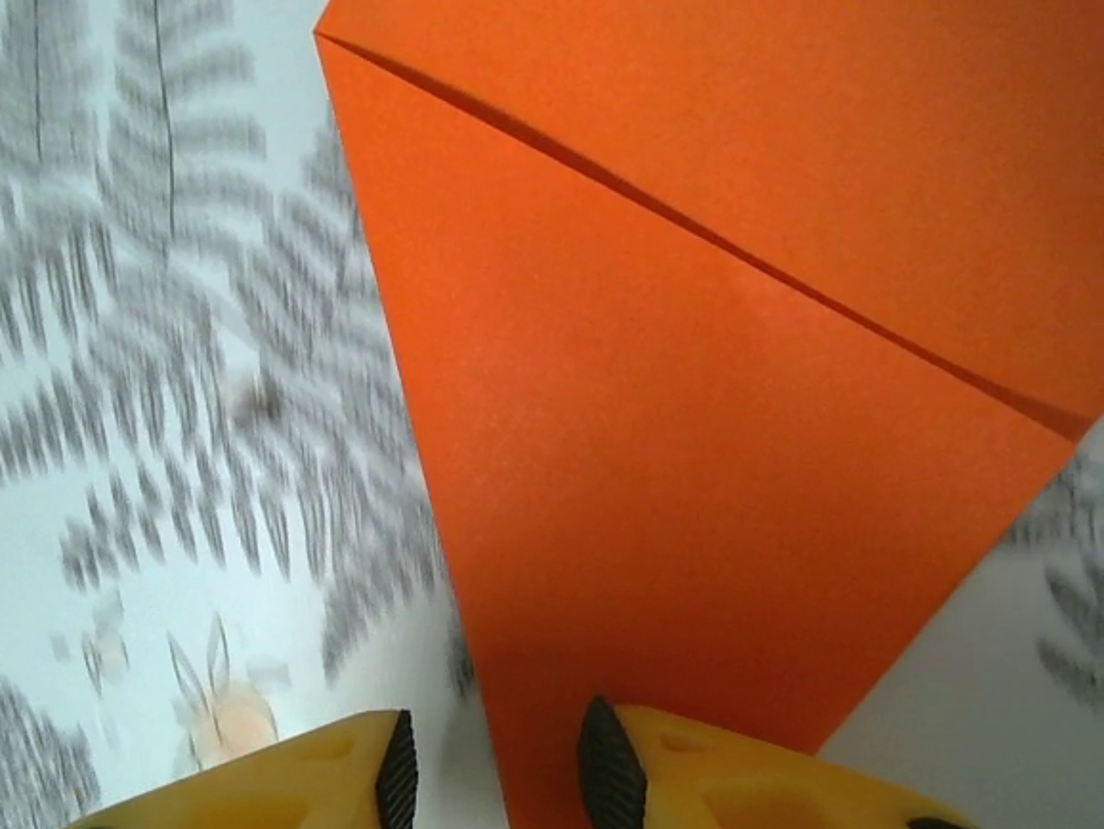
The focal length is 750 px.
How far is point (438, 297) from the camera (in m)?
0.091
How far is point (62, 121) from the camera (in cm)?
10.5
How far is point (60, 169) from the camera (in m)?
0.106
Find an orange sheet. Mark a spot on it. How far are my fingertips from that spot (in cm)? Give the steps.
Where the fingertips would meet: at (507, 741), depth ~ 9.3 cm
Orange sheet: at (745, 310), depth ~ 8.1 cm
Forward = object depth - fingertip depth = 8.1 - 9.3 = -1.2 cm
Right of the fingertips ~ 2.6 cm
Down from the fingertips ~ -5.2 cm
Straight-line distance = sqrt(forward**2 + right**2 + down**2) = sqrt((-1.2)**2 + 2.6**2 + (-5.2)**2) = 5.9 cm
